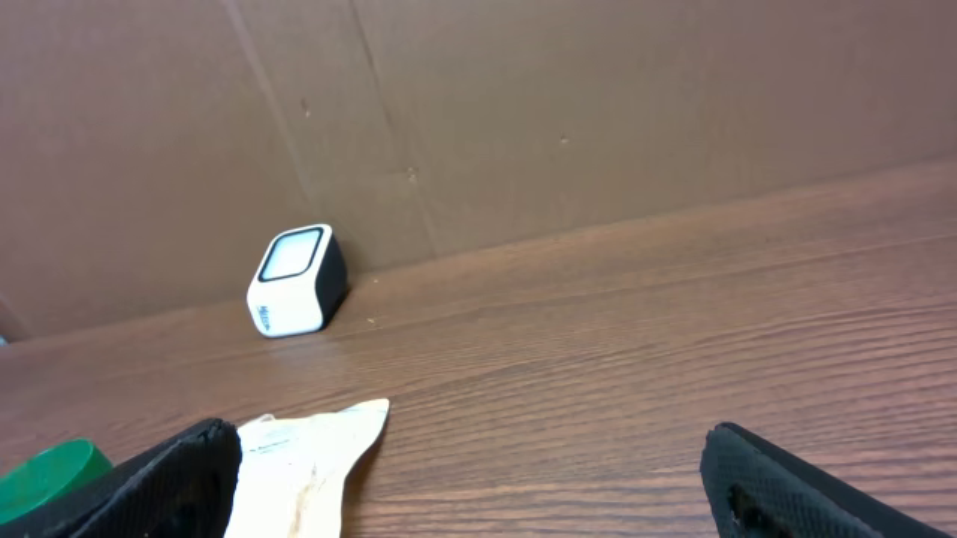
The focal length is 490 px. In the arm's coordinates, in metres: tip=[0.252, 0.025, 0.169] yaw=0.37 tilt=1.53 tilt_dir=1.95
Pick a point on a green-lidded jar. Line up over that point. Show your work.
Green-lidded jar: pixel (68, 464)
Spot straight below the gripper: below the image
Gap right in the image ~ -0.291 m
Gap up in the image ~ 0.142 m
Image right, in the arm's axes = (cos(yaw), sin(yaw)) = (cos(0.37), sin(0.37)) = (0.932, 0.362)
Image up, in the arm's axes = (-sin(yaw), cos(yaw)) = (-0.362, 0.932)
Move = gap right * image right + gap up * image up = -0.291 * (0.932, 0.362) + 0.142 * (-0.362, 0.932) = (-0.323, 0.027) m
Target = tip + move = (0.252, 0.025) + (-0.323, 0.027) = (-0.071, 0.052) m
Length of the move = sqrt((-0.323)**2 + 0.027**2) = 0.324 m
Already lined up (within 0.02 m)? 0.324 >= 0.02, so no
